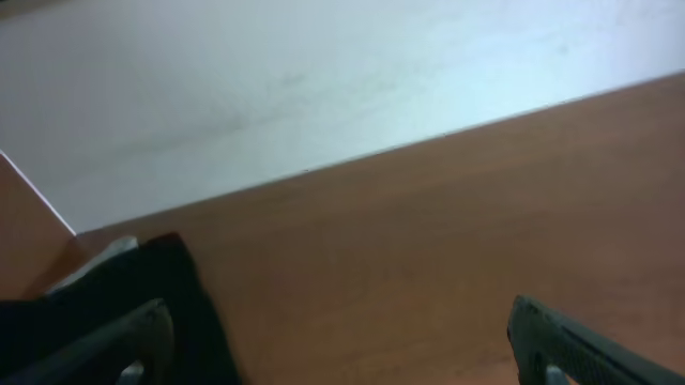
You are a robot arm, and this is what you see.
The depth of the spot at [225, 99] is 57.4 cm.
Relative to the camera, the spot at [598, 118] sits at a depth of 56.5 cm.
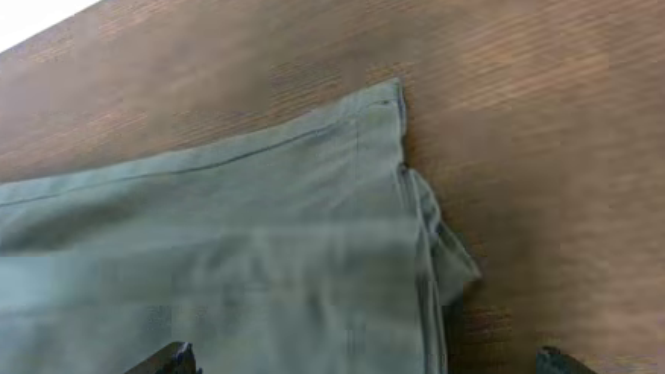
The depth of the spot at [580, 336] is 13.3 cm.
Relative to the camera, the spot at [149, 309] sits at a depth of 21.3 cm.
